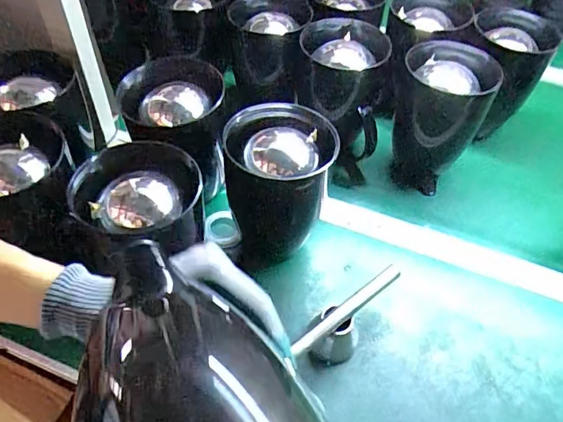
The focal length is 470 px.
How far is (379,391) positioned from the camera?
537 mm

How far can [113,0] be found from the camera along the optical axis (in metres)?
0.743

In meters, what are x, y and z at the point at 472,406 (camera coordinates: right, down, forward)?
(0.216, 0.222, 0.532)

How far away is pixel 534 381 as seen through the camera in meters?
0.554

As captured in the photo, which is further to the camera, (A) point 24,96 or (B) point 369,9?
(B) point 369,9

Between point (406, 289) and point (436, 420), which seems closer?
point (436, 420)

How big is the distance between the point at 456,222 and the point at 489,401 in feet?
0.902

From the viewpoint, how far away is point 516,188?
2.513ft

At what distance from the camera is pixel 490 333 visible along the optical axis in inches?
23.36

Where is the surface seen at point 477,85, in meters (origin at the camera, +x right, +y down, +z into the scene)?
(0.282, -0.181, 0.678)

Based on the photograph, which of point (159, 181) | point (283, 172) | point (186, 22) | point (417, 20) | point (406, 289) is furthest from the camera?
point (417, 20)

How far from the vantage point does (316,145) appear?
0.564 meters

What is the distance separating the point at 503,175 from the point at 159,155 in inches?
22.54

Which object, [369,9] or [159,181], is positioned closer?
[159,181]

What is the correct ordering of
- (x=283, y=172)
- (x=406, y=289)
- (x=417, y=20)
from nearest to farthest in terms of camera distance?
(x=283, y=172) → (x=406, y=289) → (x=417, y=20)

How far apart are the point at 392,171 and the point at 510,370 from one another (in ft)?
1.066

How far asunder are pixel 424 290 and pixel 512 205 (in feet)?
0.792

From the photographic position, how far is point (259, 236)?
61.0 centimetres

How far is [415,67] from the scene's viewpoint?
0.674m

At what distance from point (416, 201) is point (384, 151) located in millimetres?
92

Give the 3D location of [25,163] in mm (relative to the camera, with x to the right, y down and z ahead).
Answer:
(-277, -52, 510)

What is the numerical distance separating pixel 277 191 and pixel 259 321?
0.285 m

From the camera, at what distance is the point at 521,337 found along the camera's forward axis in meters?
0.592
